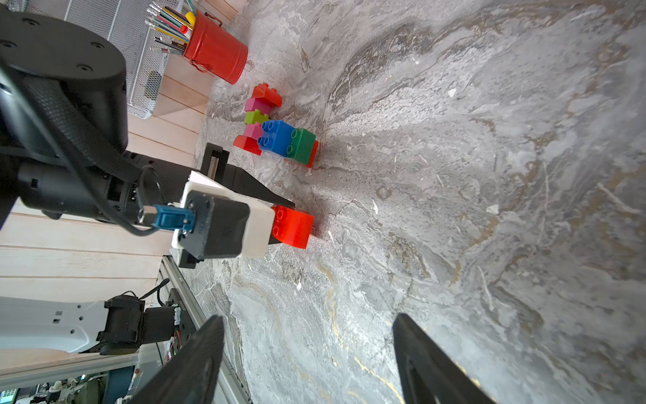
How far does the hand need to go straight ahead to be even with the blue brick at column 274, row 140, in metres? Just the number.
0.178
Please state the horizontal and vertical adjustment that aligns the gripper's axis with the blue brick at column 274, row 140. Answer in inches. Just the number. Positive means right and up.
[-1.6, 1.3]
